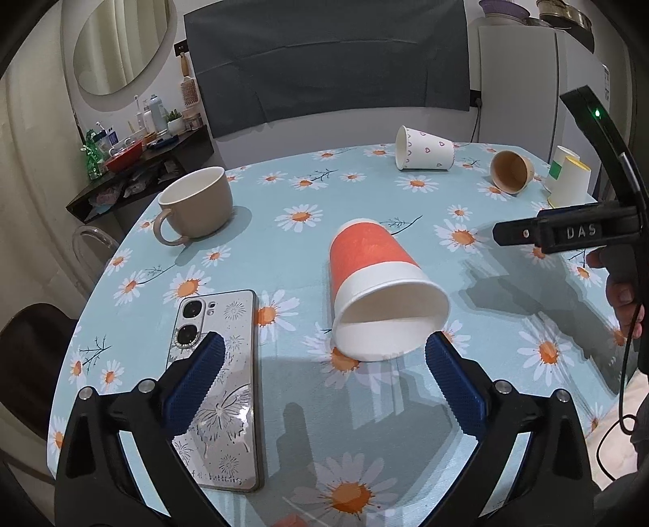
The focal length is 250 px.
Q1. Estimate the distance that separates the daisy tablecloth at (x=284, y=195) and the spot at (x=254, y=409). [centimeters] Format: JSON
A1. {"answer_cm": 29.5}

Q2. Can you see the beige mug? Format: JSON
A2. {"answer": true}

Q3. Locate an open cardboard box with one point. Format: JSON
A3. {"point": null}

Q4. what is distance of the spot at (x=445, y=263) to the camera
[centimeters] Format: JSON
A4. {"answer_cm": 22.2}

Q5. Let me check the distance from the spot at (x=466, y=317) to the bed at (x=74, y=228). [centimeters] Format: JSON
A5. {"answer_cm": null}

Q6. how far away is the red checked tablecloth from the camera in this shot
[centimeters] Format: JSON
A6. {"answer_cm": null}

Q7. need distance the spot at (x=415, y=439) to the spot at (x=152, y=82)
[centimeters] Format: JSON
A7. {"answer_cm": 125.0}

